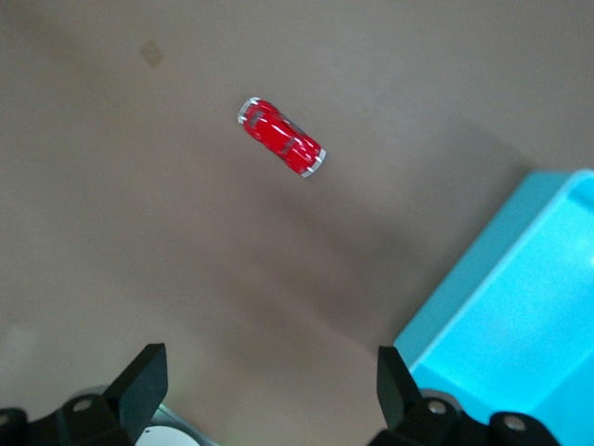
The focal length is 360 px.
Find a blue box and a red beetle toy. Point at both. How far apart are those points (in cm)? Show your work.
Blue box: at (521, 307), depth ≈ 47.7 cm
Red beetle toy: at (283, 137), depth ≈ 43.1 cm
Gap across the image ≈ 38.2 cm
Depth gap = 47.7 − 43.1 = 4.6 cm
Straight-line distance = √(gap across the image² + depth gap²) = √(38.2² + 4.6²) = 38.5 cm
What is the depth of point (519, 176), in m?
0.435
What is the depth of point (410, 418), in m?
0.100
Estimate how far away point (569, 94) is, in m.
0.406
